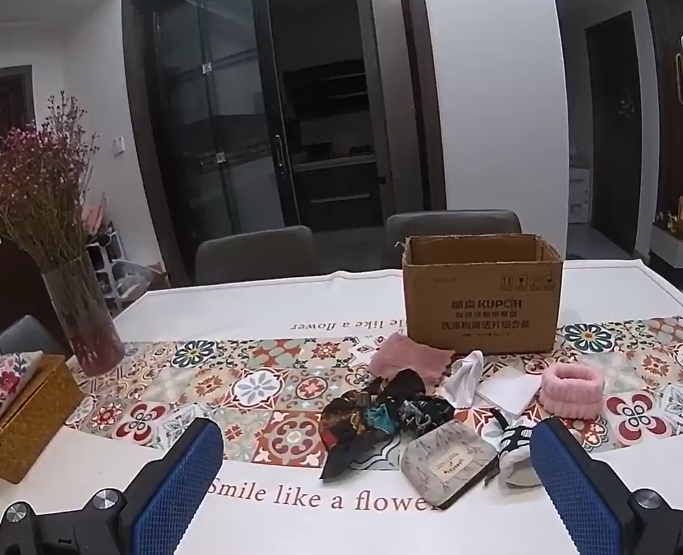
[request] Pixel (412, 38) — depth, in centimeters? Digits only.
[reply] 138.5
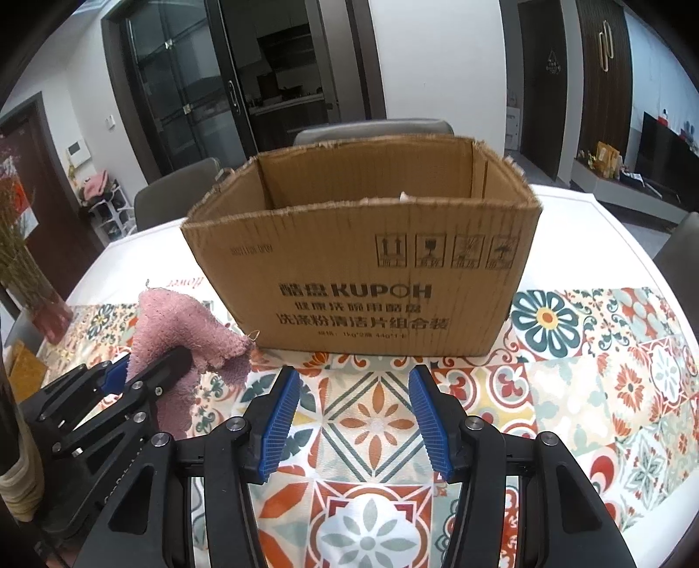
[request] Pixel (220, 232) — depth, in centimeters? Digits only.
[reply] 15.0
